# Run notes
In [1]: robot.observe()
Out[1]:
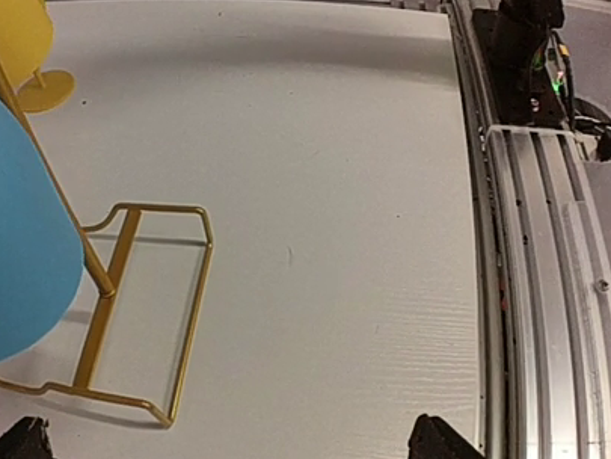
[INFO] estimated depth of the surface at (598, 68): 531 mm
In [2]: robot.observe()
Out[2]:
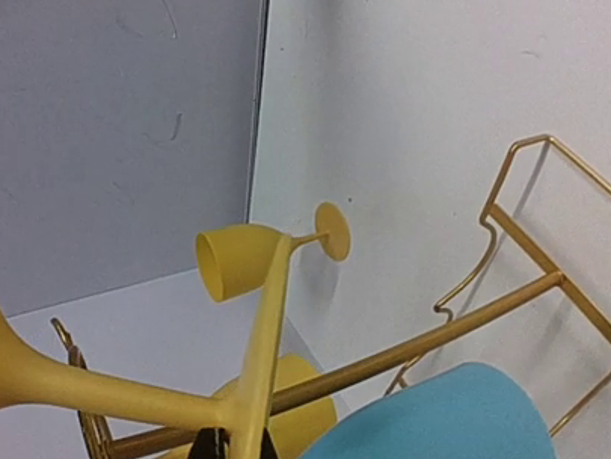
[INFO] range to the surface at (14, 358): 90 mm
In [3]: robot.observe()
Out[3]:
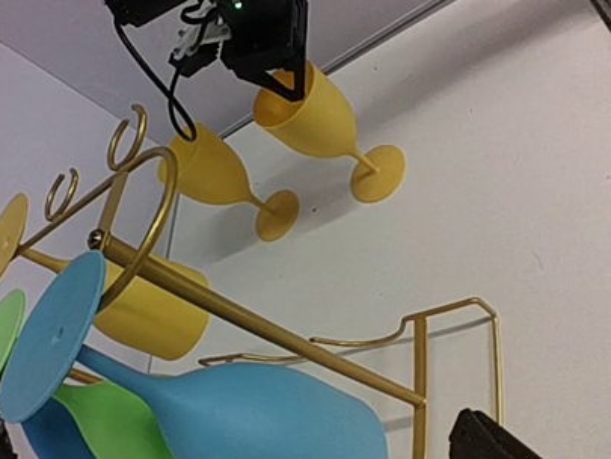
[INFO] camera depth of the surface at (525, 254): 429 mm
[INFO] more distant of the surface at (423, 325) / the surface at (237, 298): The surface at (237, 298)
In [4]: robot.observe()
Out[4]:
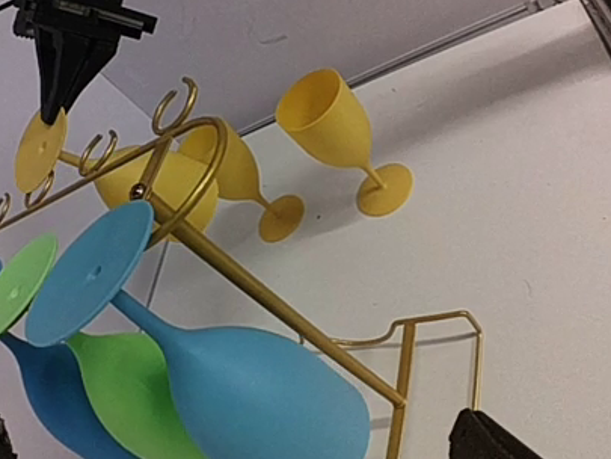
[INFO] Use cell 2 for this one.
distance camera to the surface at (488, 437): 179 mm
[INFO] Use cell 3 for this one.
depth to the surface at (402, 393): 366 mm
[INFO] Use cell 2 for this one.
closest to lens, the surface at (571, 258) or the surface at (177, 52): The surface at (571, 258)
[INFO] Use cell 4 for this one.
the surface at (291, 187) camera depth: 719 mm
